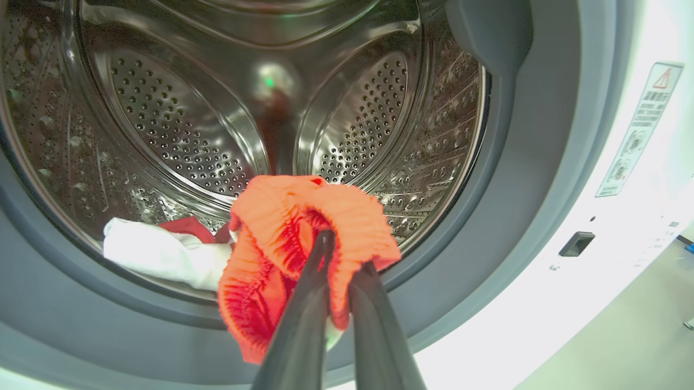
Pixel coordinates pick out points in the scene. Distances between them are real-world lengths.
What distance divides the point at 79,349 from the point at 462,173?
10.73 inches

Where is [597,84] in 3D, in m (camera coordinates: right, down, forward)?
(0.105, -0.045, 0.104)

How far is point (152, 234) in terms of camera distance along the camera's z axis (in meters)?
0.188

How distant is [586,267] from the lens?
191 millimetres

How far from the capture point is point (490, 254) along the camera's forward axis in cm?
17.4

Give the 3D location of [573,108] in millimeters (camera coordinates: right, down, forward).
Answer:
(103, -37, 115)

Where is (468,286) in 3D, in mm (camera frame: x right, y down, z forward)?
(87, 67, 184)

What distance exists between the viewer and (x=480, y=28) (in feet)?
0.463

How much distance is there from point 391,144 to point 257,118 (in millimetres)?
225

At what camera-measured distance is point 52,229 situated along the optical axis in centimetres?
14.3

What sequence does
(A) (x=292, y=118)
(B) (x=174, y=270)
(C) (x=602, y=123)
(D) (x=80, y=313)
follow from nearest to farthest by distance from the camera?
(C) (x=602, y=123) → (D) (x=80, y=313) → (B) (x=174, y=270) → (A) (x=292, y=118)

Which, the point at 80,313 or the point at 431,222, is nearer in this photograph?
the point at 80,313

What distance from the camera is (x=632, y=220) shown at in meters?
0.168

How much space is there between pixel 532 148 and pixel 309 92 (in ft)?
0.996

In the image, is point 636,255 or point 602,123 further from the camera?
point 636,255

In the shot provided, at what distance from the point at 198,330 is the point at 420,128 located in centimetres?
37.8

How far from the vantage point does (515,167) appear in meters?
0.160

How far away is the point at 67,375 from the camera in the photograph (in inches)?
5.04

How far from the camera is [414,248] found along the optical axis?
0.790ft

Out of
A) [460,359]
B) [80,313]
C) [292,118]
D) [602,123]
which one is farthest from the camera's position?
[292,118]

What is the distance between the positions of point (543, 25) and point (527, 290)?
7.05 inches

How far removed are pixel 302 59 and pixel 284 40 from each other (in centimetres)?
3.3

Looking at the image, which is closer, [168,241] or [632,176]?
[632,176]
